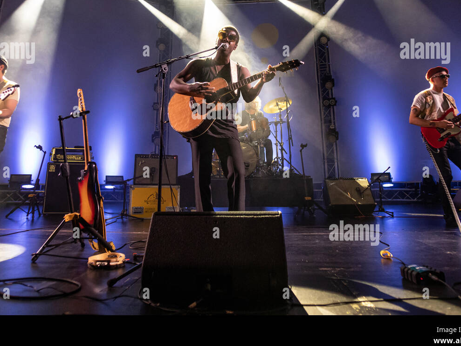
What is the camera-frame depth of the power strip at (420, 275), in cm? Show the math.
Opposite edges: (400, 272), (445, 278)
True span parallel to the image plane ≈ 29.0 cm
Apparent span = sqrt((445 - 400)^2 + (278 - 272)^2) = 45 px
Focal length ≈ 290 px
Distance = focal length * true span / apparent span = 290 * 29.0 / 45 = 186.9 cm
